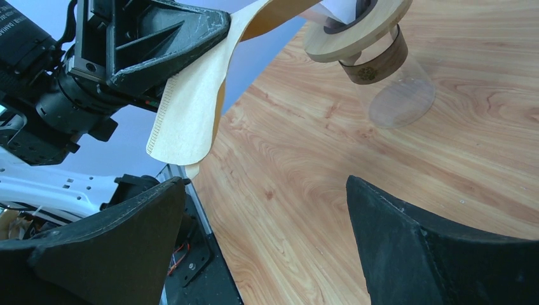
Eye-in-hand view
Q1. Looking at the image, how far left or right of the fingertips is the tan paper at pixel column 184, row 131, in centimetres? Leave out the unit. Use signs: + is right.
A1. -4

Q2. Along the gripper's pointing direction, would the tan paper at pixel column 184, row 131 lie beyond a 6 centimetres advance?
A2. No.

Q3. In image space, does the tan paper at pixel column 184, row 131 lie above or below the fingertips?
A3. Above.

